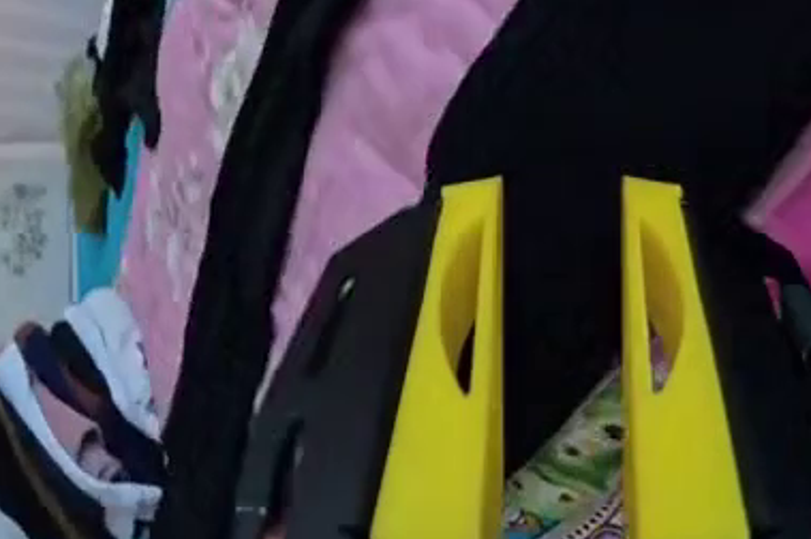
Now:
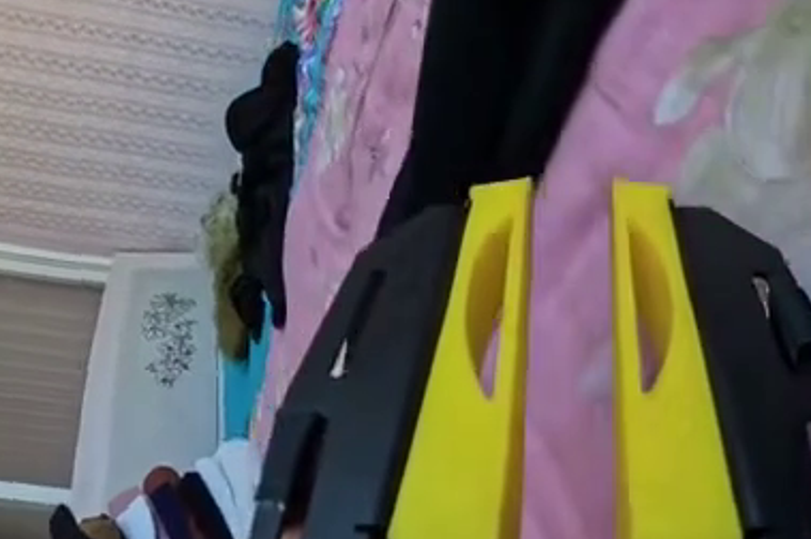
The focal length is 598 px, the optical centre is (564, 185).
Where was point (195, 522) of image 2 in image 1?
[67, 366]
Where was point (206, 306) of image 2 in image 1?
[59, 188]
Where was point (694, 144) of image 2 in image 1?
out of view
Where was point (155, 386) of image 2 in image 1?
[8, 277]
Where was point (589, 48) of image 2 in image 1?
out of view
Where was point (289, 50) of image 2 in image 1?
out of view
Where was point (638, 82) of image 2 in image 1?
out of view
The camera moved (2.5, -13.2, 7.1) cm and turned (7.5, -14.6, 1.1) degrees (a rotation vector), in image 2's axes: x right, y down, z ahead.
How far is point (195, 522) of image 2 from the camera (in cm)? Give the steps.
In image 1: (67, 366)
Lens distortion: too large to triangulate
Depth ≈ 68.2 cm
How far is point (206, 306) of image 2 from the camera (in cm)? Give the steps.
In image 1: (59, 188)
Lens distortion: too large to triangulate
Depth ≈ 166.1 cm
